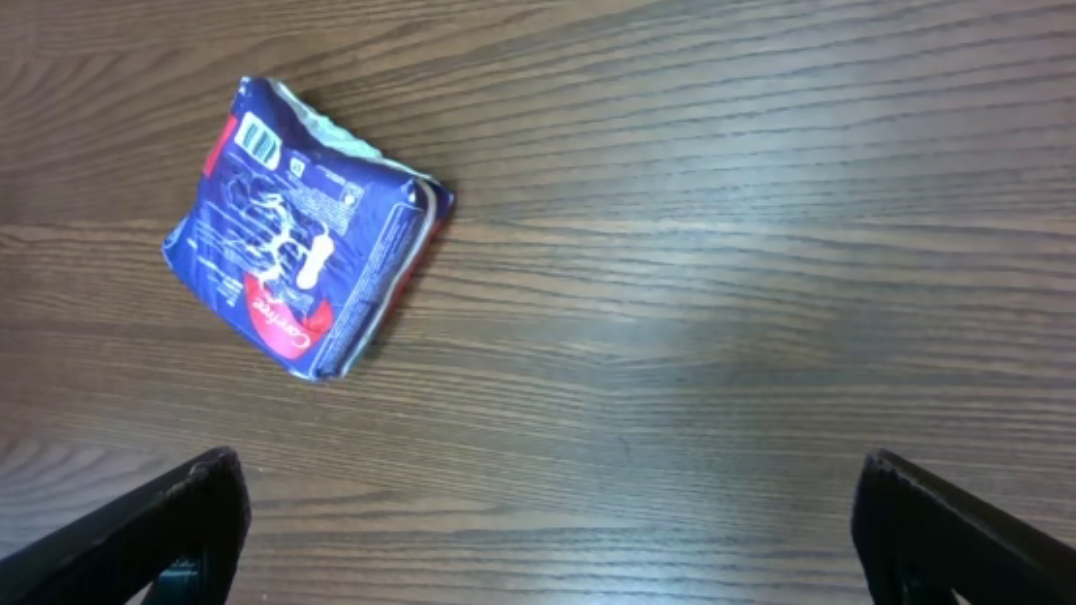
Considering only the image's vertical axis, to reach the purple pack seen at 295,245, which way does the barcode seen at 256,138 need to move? down
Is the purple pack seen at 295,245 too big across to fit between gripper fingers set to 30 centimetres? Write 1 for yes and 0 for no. 0
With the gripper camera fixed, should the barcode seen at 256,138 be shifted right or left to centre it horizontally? right
